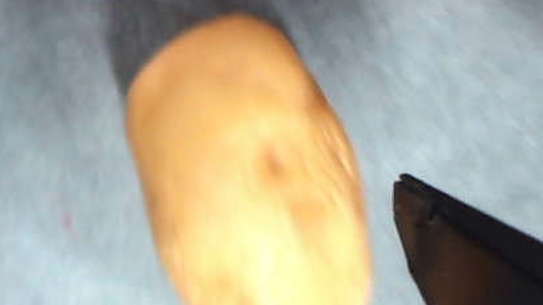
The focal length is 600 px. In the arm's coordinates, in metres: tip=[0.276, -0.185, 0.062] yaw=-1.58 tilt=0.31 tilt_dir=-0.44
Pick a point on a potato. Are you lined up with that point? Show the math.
Potato: pixel (241, 151)
Spot straight below the gripper: (191, 192)
Error right in the image ~ 0.012 m
Error up in the image ~ 0.009 m
Image right, in the arm's axes = (cos(yaw), sin(yaw)) = (cos(-1.58), sin(-1.58)) = (-0.009, -1.000)
Image up, in the arm's axes = (-sin(yaw), cos(yaw)) = (1.000, -0.009)
Move = error right * image right + error up * image up = 0.012 * (-0.009, -1.000) + 0.009 * (1.000, -0.009) = (0.009, -0.012) m
New position = tip + move = (0.276, -0.185) + (0.009, -0.012) = (0.285, -0.197) m
Length of the move = sqrt(0.009**2 + (-0.012)**2) = 0.015 m
Lined up (within 0.02 m)? 0.015 < 0.02, so yes
